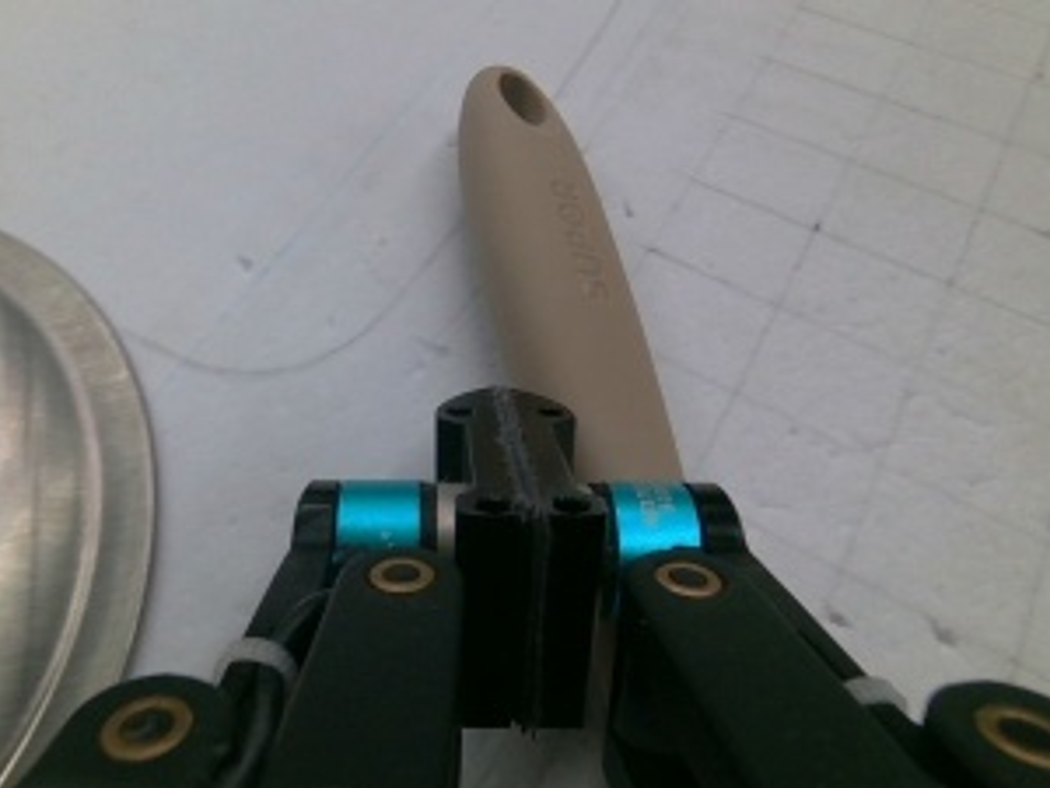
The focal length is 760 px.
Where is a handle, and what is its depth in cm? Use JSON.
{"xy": [561, 295], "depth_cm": 9.8}
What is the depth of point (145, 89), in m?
0.161
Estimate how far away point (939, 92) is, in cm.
15.2
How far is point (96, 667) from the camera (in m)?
0.104
